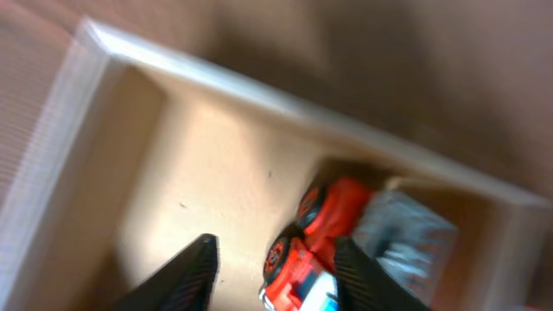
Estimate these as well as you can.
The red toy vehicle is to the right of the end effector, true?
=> Yep.
